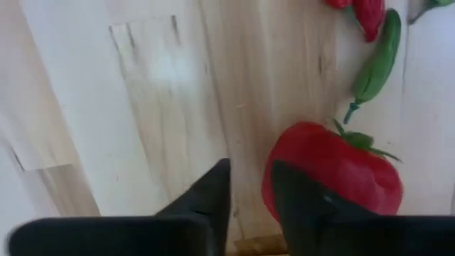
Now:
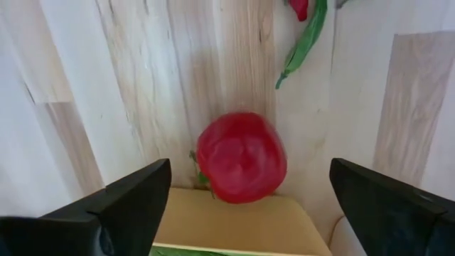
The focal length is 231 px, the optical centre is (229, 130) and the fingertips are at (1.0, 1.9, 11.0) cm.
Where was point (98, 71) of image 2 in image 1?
[113, 121]
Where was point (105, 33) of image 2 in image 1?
[123, 75]
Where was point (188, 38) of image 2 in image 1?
[232, 72]
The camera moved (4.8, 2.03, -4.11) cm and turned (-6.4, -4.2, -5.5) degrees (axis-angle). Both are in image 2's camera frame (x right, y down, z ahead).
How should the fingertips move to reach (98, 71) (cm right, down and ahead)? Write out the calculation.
Match in image 1: (113, 121)
Lens distortion: small
Corrected for the turn = (113, 121) rotated by (6.4, 4.2, 5.5) degrees = (135, 86)
Shift in x = 135 - 98 = 37 px
Pixels from centre = 135 - 229 = -94 px
Depth = (focal length * move right - pixels from centre * move ahead) / shift = (231 * 4.8 - (-94) * (-4.11)) / 37 = (1108.8 - 386.34) / 37 = 722.46 / 37 = 19.5 cm
Right of the camera ≈ -11.2 cm
Down from the camera ≈ -5.1 cm
From the fingertips = (right, down, depth) - fingertips = (-11.2, -5.1, 19.5) - (1.0, 1.9, 11.0) = (-12.2, -7.0, 8.5) cm
Between the fingers? no
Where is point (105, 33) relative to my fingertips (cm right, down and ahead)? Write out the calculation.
Match in image 1: (123, 75)
Lens distortion: small
Corrected for the turn = (123, 75) rotated by (6.4, 4.2, 5.5) degrees = (146, 40)
Shift in x = 146 - 105 = 41 px
Pixels from centre = 146 - 229 = -83 px
Depth = (focal length * move right - pixels from centre * move ahead) / shift = (231 * 4.8 - (-83) * (-4.11)) / 41 = (1108.8 - 341.13) / 41 = 767.67 / 41 = 18.7 cm
Right of the camera ≈ -10.1 cm
Down from the camera ≈ -8.0 cm
From the fingertips = (right, down, depth) - fingertips = (-10.1, -8.0, 18.7) - (1.0, 1.9, 11.0) = (-11.1, -9.9, 7.7) cm
Between the fingers? no
